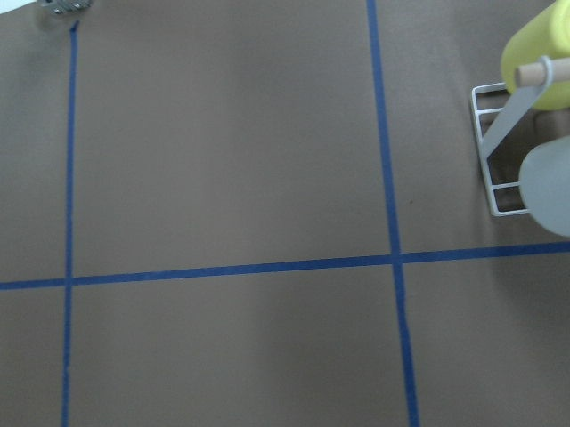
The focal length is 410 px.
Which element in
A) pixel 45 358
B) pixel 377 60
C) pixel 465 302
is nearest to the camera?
pixel 465 302

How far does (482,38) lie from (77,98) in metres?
0.499

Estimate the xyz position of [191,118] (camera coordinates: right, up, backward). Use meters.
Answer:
(-0.115, 0.114, -0.502)

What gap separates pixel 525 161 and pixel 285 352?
28.6 centimetres

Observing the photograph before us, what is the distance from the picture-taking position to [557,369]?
36.9 cm

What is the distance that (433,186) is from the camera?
1.380 ft

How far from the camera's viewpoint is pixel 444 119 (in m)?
0.428

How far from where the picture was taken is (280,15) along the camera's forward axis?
49.5cm

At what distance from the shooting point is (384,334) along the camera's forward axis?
1.342 feet

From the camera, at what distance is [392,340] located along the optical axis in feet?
1.333

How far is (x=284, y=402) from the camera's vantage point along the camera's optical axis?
0.422m

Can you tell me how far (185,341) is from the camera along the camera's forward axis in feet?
1.504

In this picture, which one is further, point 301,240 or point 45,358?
point 45,358

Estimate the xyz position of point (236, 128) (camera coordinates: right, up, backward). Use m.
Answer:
(-0.058, 0.099, -0.485)

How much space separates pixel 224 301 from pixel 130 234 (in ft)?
0.479

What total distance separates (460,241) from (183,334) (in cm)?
31.0

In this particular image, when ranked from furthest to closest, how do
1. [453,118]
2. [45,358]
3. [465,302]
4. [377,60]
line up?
[45,358] → [377,60] → [453,118] → [465,302]

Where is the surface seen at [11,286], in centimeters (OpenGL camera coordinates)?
(-35.3, -9.6, -52.7)

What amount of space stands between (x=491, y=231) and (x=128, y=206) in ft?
1.332

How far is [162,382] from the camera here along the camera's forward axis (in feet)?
1.500

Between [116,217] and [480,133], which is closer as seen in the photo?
[480,133]

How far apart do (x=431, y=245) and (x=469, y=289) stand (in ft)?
0.179

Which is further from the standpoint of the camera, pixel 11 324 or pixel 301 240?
pixel 11 324
